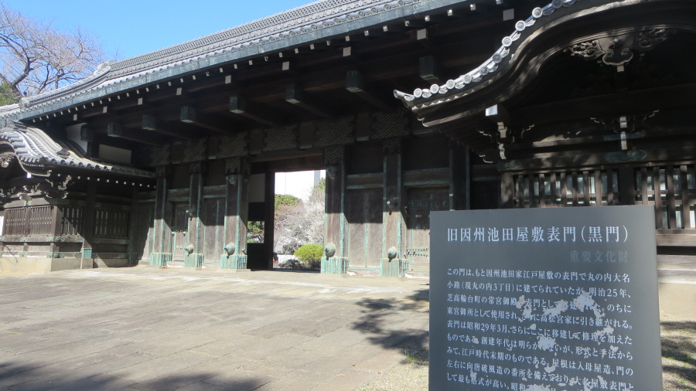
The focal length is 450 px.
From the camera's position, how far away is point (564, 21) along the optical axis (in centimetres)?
445

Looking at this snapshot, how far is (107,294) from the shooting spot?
7.81 metres

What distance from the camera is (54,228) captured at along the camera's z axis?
11.9 m

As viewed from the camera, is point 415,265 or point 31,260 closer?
point 415,265

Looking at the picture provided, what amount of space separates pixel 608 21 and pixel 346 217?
642cm

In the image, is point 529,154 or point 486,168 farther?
point 486,168

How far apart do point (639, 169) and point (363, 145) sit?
5.55 metres

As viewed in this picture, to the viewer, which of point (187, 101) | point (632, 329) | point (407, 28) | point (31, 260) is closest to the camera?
point (632, 329)

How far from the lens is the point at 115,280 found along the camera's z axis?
31.3 feet

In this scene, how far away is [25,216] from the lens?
12.9 m

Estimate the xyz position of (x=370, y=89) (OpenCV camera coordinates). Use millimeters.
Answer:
(413, -1993, 8406)

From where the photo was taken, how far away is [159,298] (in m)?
7.36

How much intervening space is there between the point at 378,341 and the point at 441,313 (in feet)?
7.23

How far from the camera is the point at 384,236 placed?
930cm

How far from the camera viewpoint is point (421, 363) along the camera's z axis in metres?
3.92

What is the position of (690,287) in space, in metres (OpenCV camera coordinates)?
(3.97, 1.07, 5.20)

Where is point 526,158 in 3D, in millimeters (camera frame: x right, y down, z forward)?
(2338, -492, 5883)

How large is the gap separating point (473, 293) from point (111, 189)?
13157 mm

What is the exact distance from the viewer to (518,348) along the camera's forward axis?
2.36 meters

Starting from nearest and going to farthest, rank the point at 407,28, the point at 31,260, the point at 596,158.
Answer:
the point at 596,158 → the point at 407,28 → the point at 31,260

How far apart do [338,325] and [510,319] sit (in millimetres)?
3163

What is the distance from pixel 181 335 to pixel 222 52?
17.2ft

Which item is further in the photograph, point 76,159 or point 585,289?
point 76,159
